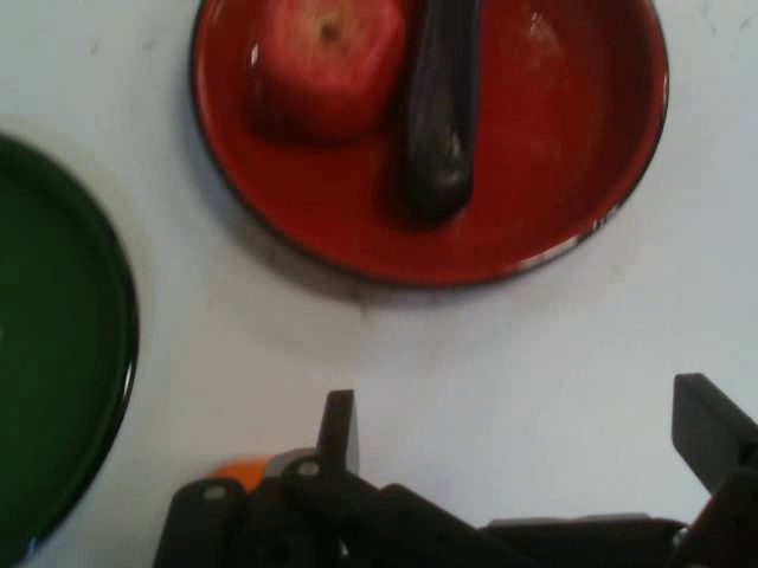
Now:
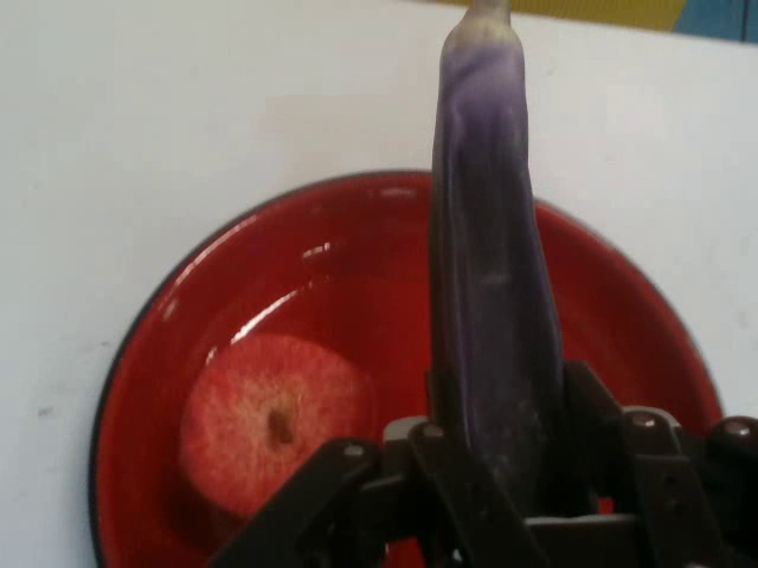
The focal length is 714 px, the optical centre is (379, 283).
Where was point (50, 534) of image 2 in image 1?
[159, 127]
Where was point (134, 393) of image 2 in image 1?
[219, 21]
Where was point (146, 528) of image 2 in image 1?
[230, 119]
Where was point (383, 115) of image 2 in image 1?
out of view
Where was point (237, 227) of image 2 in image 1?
out of view
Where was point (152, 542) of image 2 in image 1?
[235, 129]
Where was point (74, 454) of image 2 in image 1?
[173, 76]
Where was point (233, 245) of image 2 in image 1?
out of view
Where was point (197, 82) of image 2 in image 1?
out of view
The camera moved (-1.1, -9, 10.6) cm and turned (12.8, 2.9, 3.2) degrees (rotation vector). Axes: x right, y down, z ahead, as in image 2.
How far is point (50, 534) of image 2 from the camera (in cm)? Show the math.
Match in image 1: (159, 127)
Lens distortion: small
Without the rotation = (159, 127) rotated by (-12.8, -2.9, -3.2) degrees = (120, 301)
Shift in y = 301 − 534 = -233 px
Pixels from centre = 301 − 283 = 18 px
Depth = (focal length × move down − pixels from centre × move ahead) / shift = (714 × (-9) − 18 × 10.6) / (-233) = (-6426 − 190.8) / (-233) = -6616.8 / (-233) = 28.4 cm
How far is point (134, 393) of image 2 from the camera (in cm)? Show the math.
Match in image 1: (219, 21)
Lens distortion: small
Without the rotation = (219, 21) rotated by (-12.8, -2.9, -3.2) degrees = (180, 198)
Shift in y = 198 − 393 = -195 px
Pixels from centre = 198 − 283 = -85 px
Depth = (focal length × move down − pixels from centre × move ahead) / shift = (714 × (-9) − (-85) × 10.6) / (-195) = (-6426 − (-901)) / (-195) = -5525 / (-195) = 28.3 cm
